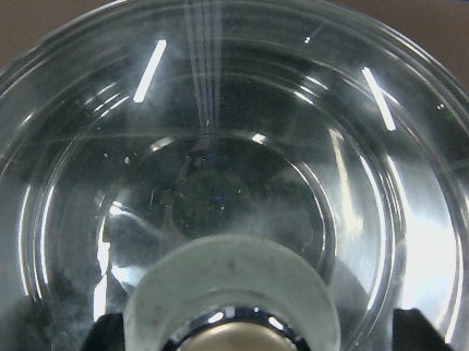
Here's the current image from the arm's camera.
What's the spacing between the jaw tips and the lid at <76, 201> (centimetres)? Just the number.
12.9
